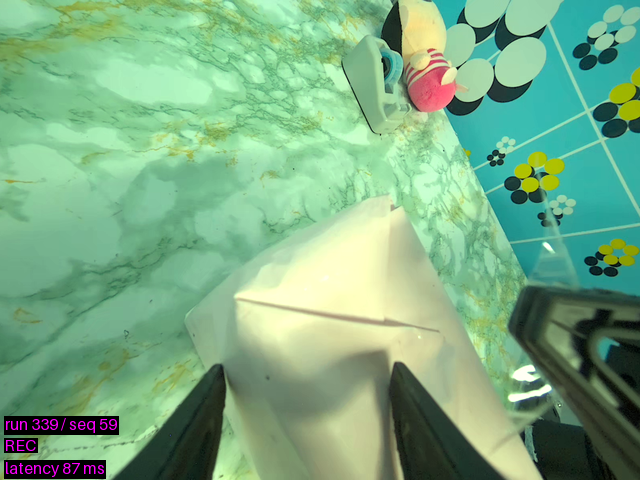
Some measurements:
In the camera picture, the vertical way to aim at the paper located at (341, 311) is up.
